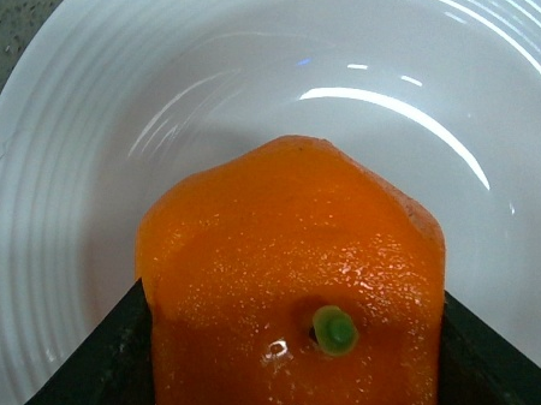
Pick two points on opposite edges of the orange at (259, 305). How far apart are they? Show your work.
Physical span ≈ 5.1 cm
Endpoints: (150, 305), (443, 305)
Apparent span = 443 - 150 = 293 px
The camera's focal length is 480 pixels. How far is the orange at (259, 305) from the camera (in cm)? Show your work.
Depth = focal length · physical span / apparent span = 480 · 5.1 / 293 = 8.4 cm
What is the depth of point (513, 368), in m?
0.072
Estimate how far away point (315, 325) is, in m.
0.078
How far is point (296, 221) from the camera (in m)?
0.085
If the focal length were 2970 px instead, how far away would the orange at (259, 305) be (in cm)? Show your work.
Depth = focal length · physical span / apparent span = 2970 · 5.1 / 293 = 51.7 cm
